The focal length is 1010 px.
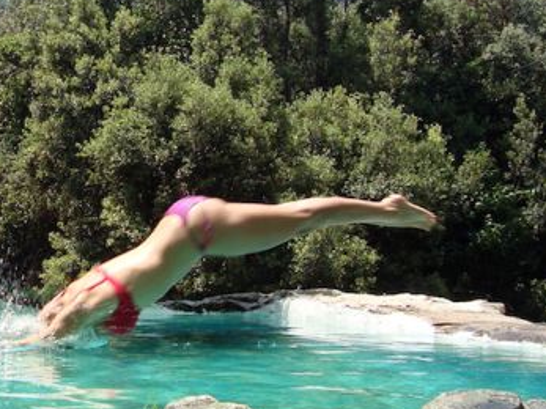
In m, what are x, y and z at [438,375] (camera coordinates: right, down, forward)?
(1.45, 1.51, 9.17)

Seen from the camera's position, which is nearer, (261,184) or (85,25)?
(261,184)

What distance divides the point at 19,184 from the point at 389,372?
482 inches

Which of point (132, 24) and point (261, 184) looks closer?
point (261, 184)

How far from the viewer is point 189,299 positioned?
1568 centimetres

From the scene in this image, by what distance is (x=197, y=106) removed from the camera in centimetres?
1667

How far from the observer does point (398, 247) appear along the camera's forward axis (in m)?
20.2

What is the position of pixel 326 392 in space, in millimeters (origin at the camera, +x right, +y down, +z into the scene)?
(400, 1426, 7751)

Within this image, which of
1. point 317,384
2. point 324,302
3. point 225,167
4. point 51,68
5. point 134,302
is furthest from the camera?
point 51,68

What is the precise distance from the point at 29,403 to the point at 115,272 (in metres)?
1.92

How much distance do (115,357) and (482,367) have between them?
137 inches

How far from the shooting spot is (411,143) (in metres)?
20.2

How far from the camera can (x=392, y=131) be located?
20.1 meters

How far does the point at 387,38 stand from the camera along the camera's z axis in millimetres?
26764

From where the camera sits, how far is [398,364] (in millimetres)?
9803

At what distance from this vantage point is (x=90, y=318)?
4.93 metres

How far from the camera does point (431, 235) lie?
21.1 metres

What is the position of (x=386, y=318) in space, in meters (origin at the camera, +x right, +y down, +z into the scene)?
(1.38, 1.41, 12.69)

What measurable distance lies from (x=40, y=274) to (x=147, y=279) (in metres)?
14.4

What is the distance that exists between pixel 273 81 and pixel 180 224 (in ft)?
47.4

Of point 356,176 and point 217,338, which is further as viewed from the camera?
point 356,176

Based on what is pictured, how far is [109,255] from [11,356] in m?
8.12

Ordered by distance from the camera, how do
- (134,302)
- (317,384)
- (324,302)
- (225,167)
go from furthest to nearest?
(225,167)
(324,302)
(317,384)
(134,302)
